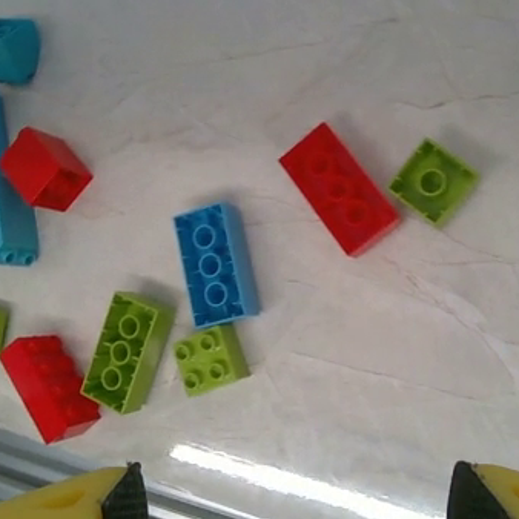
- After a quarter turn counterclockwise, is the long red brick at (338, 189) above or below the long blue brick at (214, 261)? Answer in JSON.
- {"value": "above"}
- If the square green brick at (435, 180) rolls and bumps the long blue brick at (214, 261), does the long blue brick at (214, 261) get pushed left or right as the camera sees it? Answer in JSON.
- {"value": "left"}
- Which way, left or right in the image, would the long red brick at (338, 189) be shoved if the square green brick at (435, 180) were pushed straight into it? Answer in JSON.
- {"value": "left"}
